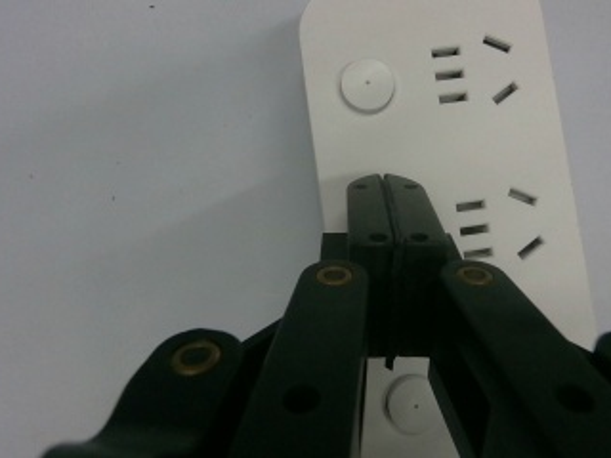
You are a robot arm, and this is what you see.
### Say how far the power strip located at <432, 105> is from the round button located at <369, 81>. I need it in mm. Just the number.
18

### At what distance from the camera does the power strip appear, in mm? Just the number.
112

### I'd like to know the width of the round button located at <369, 81>. I need it in mm. Just the number.
14

